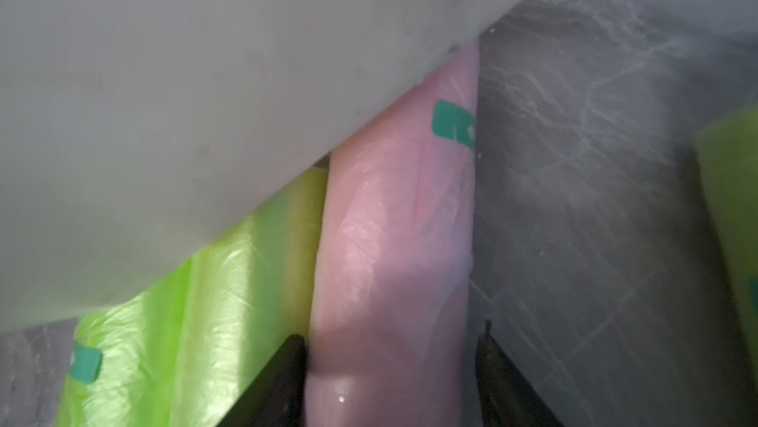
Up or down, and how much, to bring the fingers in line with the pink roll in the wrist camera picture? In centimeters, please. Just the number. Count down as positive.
-3.5
